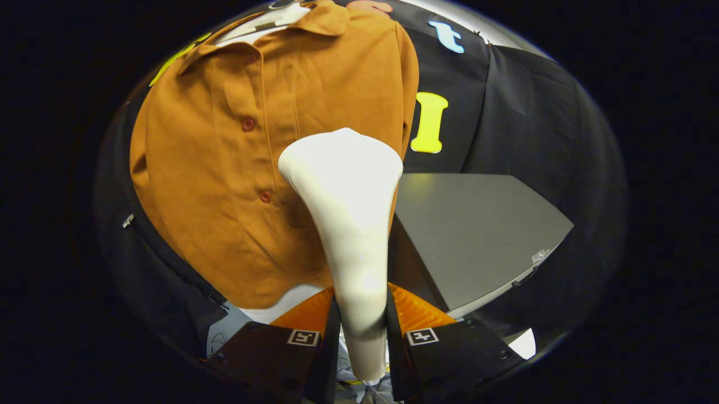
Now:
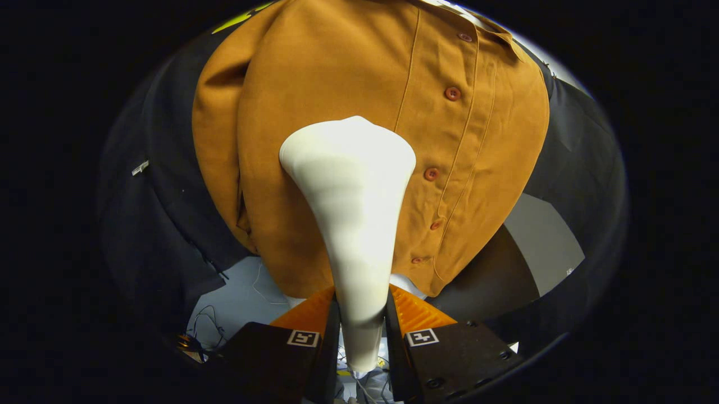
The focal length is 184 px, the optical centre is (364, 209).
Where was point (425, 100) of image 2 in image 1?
[229, 143]
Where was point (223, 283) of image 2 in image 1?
[226, 313]
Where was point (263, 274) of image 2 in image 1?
hidden
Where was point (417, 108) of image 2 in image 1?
[226, 152]
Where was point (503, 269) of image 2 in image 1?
[409, 271]
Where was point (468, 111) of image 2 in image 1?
[265, 132]
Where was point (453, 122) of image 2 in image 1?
[256, 149]
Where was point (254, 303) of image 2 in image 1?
hidden
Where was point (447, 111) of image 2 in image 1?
[247, 143]
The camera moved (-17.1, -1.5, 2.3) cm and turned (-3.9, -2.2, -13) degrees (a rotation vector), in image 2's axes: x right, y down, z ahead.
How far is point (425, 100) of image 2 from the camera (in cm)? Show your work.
Same point in image 1: (229, 143)
Lens distortion: too large to triangulate
Depth ≈ 12.5 cm
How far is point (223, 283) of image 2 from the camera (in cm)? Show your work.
Same point in image 1: (226, 313)
Lens distortion: too large to triangulate
Depth ≈ 89.7 cm
